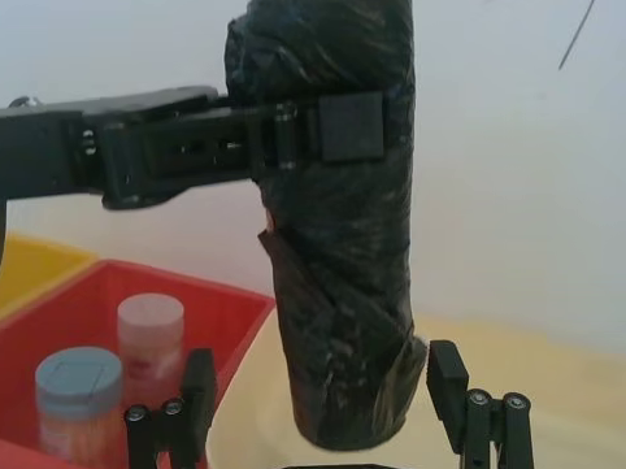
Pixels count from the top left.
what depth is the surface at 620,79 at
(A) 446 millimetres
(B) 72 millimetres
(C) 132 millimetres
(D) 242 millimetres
A
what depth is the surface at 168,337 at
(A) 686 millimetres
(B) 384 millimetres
B
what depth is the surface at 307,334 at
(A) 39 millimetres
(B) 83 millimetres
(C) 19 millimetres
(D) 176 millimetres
D
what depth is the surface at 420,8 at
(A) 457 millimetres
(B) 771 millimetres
A
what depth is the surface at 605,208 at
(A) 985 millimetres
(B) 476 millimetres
B
